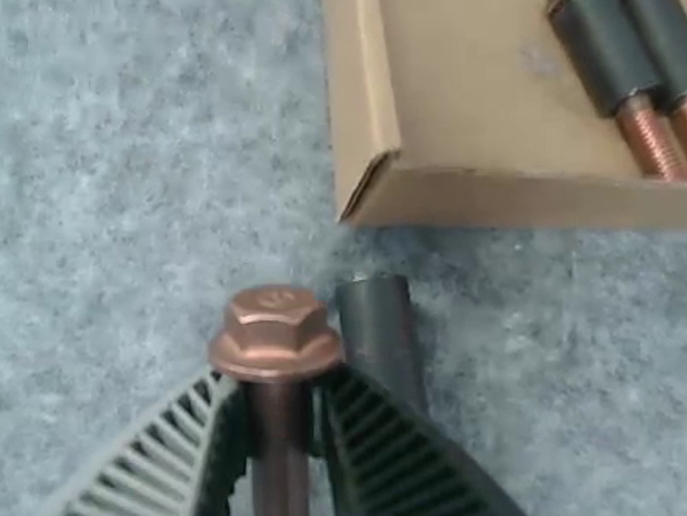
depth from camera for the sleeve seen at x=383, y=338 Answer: Close to 16.5 centimeters.
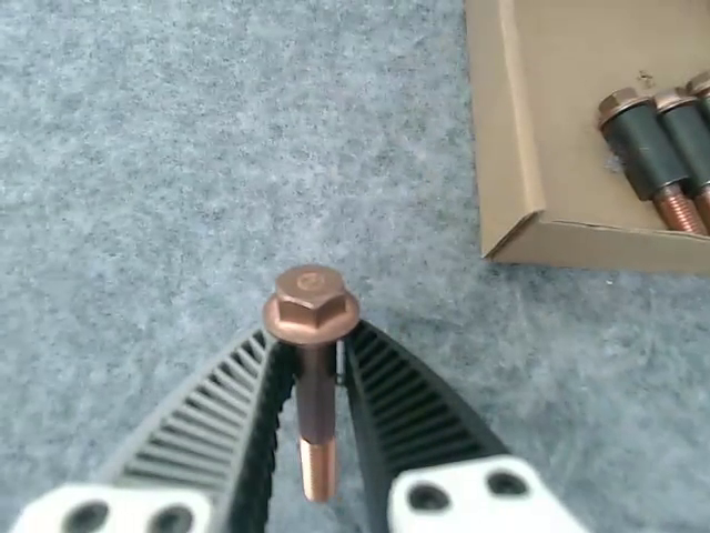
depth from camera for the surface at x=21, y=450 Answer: Close to 16.0 centimeters.
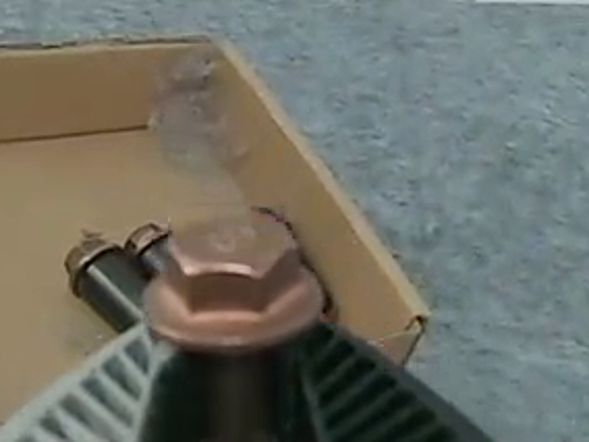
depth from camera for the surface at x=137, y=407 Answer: Close to 10.3 centimeters.
